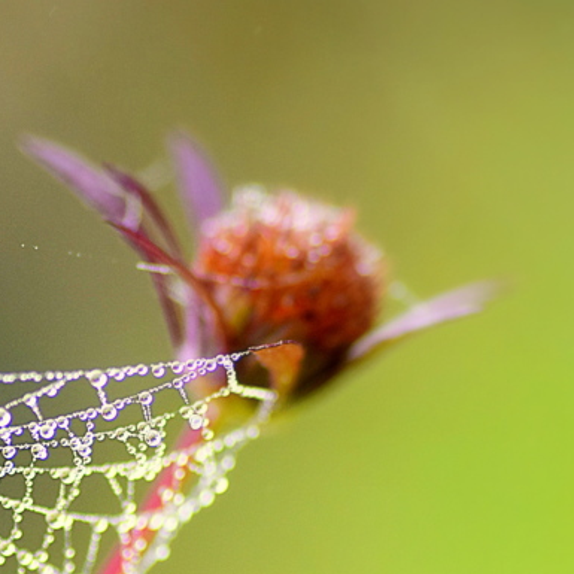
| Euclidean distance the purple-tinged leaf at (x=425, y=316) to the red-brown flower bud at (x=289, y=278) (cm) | 0.9 |
